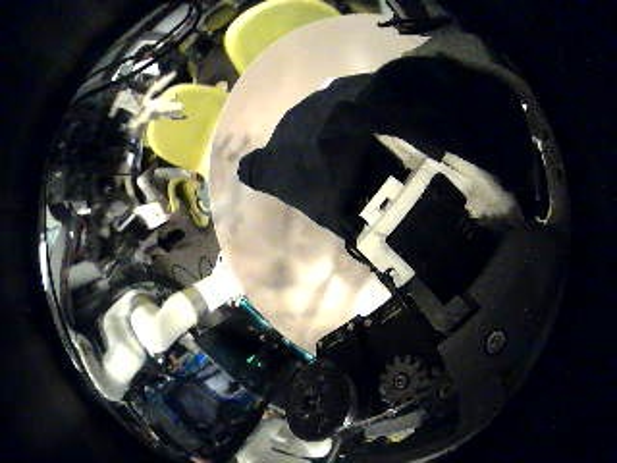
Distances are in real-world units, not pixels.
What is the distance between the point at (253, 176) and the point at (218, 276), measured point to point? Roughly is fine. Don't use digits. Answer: thirty-four centimetres
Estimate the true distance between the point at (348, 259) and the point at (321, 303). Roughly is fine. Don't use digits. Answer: ten centimetres
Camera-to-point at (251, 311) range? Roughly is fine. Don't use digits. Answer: forty-two centimetres
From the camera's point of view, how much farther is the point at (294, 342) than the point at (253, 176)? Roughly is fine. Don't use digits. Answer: nine centimetres
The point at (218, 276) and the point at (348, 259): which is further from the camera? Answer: the point at (218, 276)
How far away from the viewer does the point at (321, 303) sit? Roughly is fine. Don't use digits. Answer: twenty-five centimetres
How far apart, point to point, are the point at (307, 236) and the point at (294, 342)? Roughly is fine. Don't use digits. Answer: twenty-eight centimetres
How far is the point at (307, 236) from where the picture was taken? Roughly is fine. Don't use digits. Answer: twenty-four centimetres
